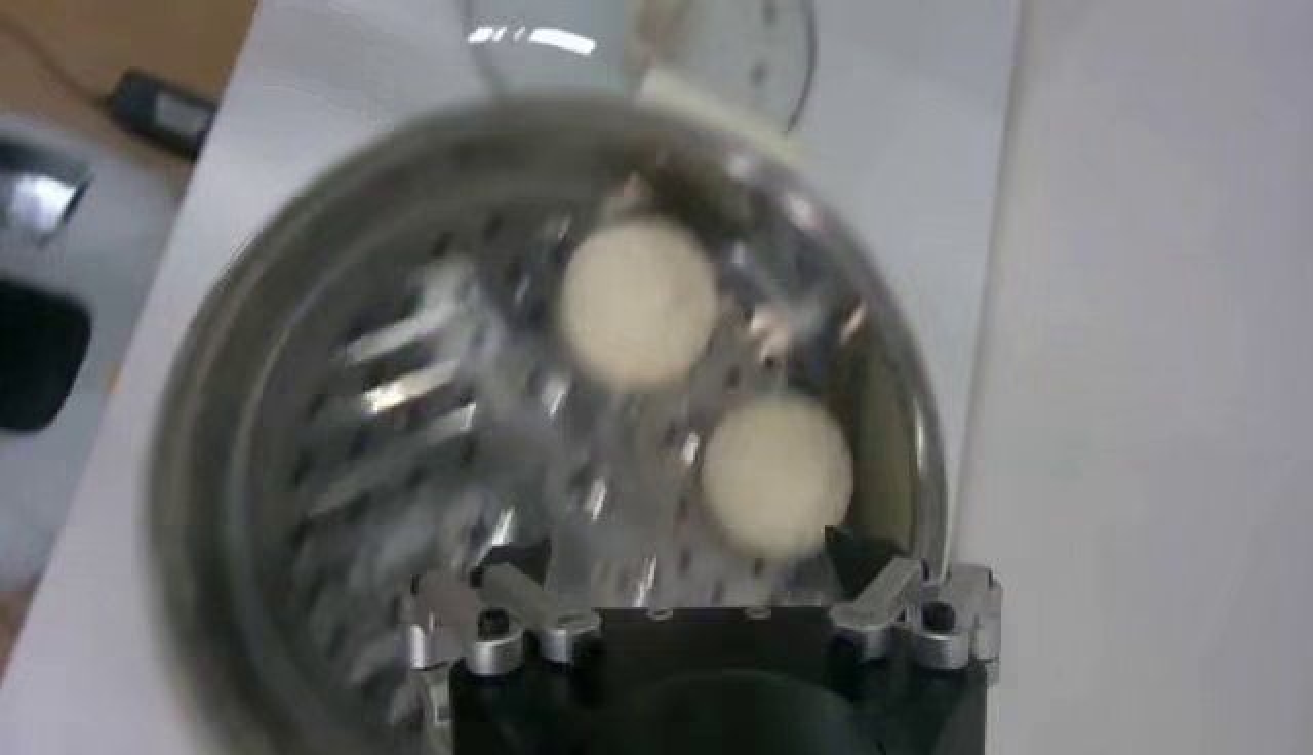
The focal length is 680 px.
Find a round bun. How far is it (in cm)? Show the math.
Location: (641, 273)
Endpoints: (638, 220), (638, 388)
Size in pixels = 388 - 220 = 168 px
True size ≈ 7.9 cm
Depth = focal length × true size / size in pixels = 680 × 7.9 / 168 = 32.0 cm
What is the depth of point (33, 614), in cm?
36.6
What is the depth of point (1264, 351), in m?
0.389
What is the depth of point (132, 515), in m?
0.384
